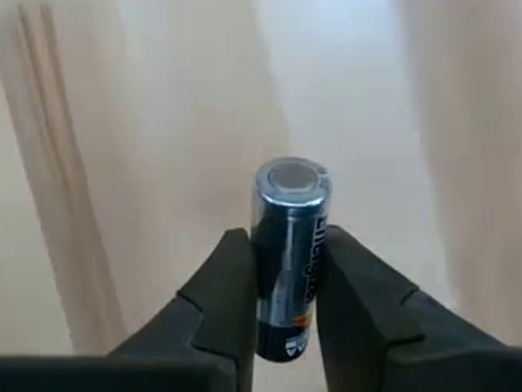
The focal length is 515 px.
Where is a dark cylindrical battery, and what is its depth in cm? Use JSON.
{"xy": [288, 255], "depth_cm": 9.2}
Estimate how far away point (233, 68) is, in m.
0.16
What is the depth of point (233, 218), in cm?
16.6
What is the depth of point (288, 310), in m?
0.10
